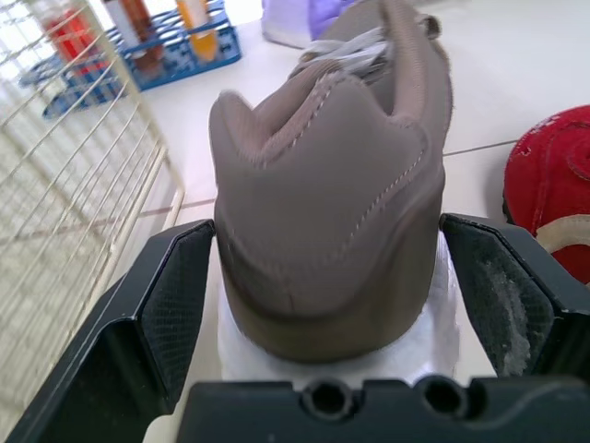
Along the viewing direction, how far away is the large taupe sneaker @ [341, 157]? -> 7.8 centimetres or so.
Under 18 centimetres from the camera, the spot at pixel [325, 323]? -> Yes.
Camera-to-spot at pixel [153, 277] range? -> Its depth is about 6.9 centimetres.
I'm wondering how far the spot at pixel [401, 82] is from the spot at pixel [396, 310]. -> My estimate is 6.1 centimetres.
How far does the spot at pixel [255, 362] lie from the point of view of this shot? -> It's roughly 10.1 centimetres from the lens.
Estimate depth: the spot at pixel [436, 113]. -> 9.4 centimetres, roughly.
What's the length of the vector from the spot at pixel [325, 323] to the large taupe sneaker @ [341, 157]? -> Looks like 4.0 centimetres.
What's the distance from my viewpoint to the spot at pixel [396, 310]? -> The spot at pixel [396, 310] sits about 9.0 centimetres away.
